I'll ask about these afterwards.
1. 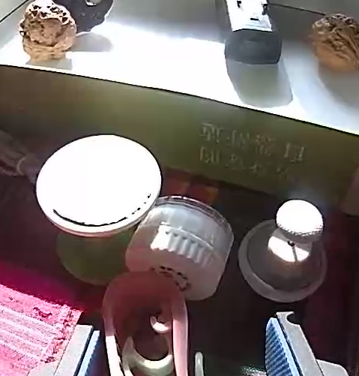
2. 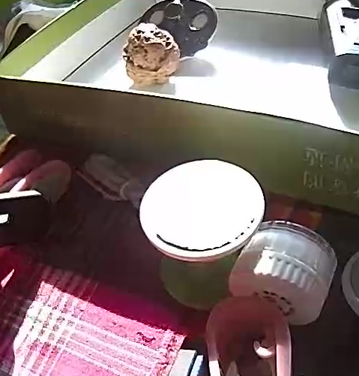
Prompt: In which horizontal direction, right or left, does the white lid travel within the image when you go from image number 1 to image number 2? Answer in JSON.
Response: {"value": "right"}

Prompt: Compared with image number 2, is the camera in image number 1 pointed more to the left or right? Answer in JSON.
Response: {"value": "right"}

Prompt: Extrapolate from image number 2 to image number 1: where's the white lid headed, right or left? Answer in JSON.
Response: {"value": "left"}

